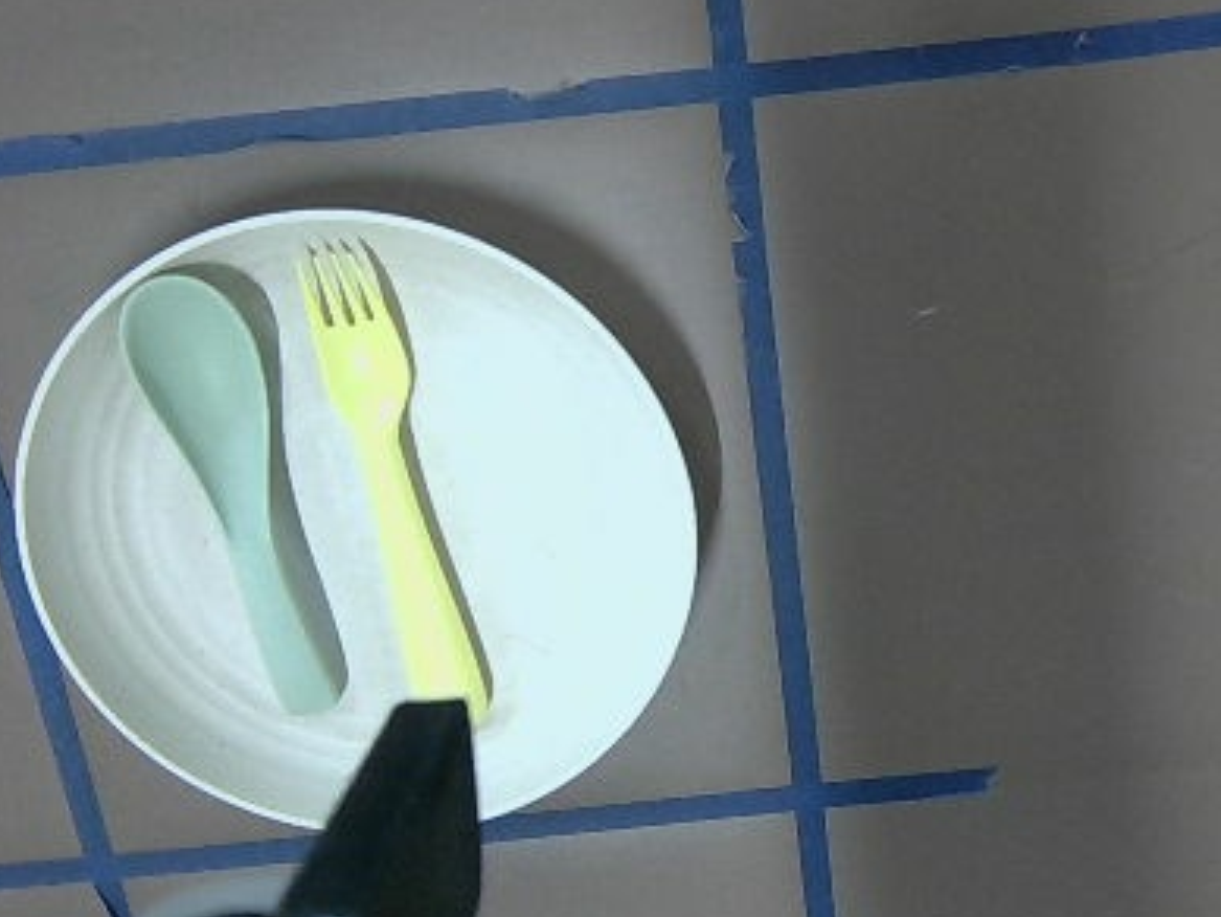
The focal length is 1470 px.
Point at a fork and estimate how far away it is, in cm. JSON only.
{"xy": [365, 365], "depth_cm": 43.1}
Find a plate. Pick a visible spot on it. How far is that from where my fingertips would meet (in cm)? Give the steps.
Where the fingertips would meet: at (912, 734), depth ≈ 15.9 cm
Plate: at (554, 469), depth ≈ 45.2 cm
Ahead = object depth − fingertip depth = 45.2 − 15.9 = 29.3 cm
Right of the fingertips ≈ -8.9 cm
Down from the fingertips ≈ -1.1 cm
Total distance = √(ahead² + right² + down²) = √(29.3² + (-8.9)² + (-1.1)²) = 30.6 cm
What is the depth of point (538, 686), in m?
0.469
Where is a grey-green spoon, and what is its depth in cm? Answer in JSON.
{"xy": [193, 350], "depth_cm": 44.0}
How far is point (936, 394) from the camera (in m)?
0.449
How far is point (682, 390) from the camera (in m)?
0.448
